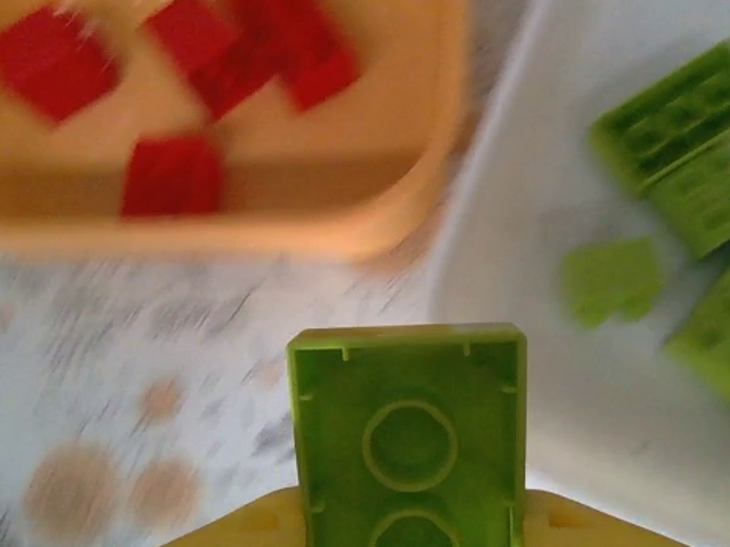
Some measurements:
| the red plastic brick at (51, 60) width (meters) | 0.044 |
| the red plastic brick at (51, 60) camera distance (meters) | 0.258 |
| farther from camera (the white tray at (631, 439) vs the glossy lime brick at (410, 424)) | white tray |
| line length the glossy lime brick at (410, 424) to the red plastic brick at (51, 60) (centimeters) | 26.5 |
